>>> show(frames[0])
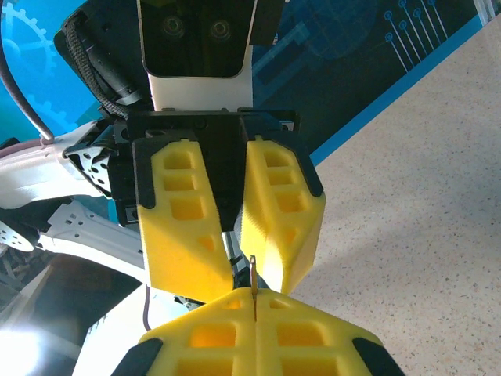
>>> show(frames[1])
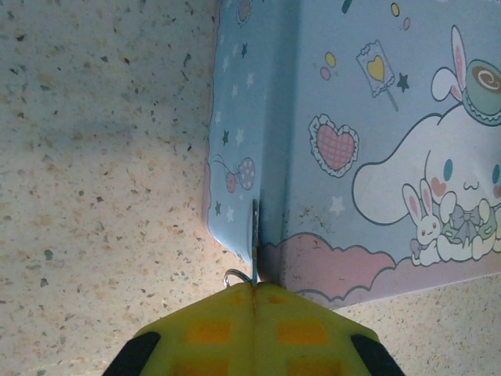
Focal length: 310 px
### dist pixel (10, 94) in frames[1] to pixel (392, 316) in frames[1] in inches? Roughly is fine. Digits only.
10

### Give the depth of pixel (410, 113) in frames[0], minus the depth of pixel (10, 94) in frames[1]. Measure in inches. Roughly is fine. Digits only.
19

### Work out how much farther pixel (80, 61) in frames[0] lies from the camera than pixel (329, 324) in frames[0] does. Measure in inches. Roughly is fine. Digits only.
5

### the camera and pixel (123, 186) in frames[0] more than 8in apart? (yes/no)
no

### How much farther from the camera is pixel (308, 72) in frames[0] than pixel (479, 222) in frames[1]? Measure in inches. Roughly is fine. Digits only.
22

